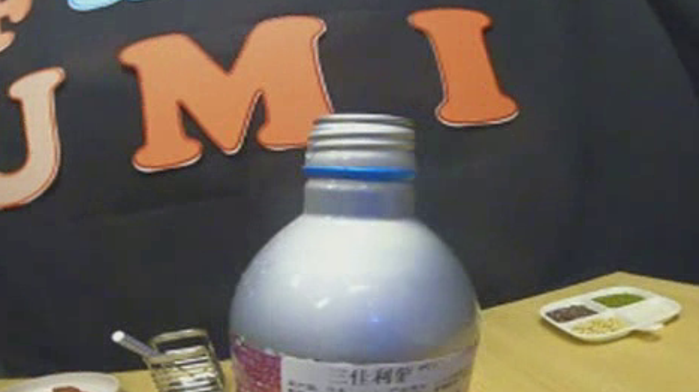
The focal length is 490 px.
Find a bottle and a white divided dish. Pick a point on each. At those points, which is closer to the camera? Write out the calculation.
Bottle: at (352, 349), depth: about 10.3 cm
White divided dish: at (611, 313), depth: about 59.9 cm
Depths: 10.3 < 59.9
Closer: bottle
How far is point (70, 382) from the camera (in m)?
0.697
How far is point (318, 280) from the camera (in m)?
0.109
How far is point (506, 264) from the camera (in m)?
0.951
